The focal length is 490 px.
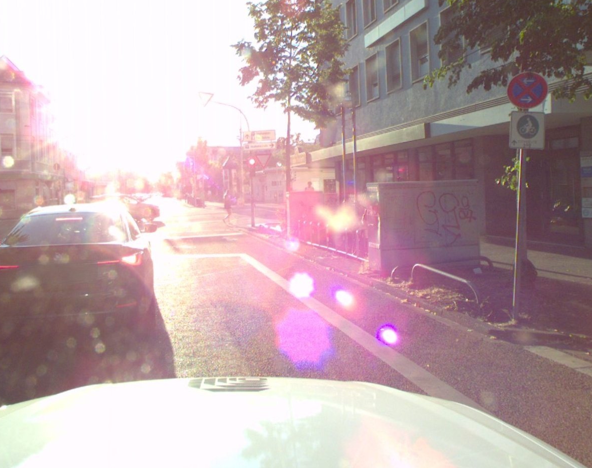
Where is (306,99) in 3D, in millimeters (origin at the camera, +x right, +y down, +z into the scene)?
(219, -4548, 16557)

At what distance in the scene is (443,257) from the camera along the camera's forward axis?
9634 mm

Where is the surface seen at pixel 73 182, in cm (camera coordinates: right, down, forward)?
(-2607, -580, 5301)

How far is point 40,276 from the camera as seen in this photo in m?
4.39

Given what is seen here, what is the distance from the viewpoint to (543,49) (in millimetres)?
6247

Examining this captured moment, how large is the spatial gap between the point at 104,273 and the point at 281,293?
3444 millimetres

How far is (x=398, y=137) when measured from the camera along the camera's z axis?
14950mm

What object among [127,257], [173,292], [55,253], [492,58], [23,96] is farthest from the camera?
[23,96]

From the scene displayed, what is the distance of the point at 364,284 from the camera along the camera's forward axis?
852 cm

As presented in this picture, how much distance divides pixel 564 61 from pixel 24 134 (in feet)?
134

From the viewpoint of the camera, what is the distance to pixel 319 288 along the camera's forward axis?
319 inches

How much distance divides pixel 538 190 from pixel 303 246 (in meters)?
6.62

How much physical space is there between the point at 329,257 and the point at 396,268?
7.12 ft

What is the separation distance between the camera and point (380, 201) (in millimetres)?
9175

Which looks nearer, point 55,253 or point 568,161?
point 55,253

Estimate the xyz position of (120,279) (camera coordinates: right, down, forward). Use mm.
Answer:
(-1734, 438, 4572)

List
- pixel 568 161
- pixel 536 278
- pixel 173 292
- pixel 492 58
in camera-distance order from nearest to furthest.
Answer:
pixel 492 58 → pixel 173 292 → pixel 536 278 → pixel 568 161

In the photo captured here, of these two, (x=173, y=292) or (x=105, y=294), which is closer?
(x=105, y=294)

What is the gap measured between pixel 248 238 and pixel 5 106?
31643mm

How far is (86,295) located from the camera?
445cm

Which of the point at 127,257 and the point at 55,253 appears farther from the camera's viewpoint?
the point at 127,257

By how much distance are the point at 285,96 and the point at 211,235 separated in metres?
5.96

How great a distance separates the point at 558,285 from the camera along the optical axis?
775 centimetres
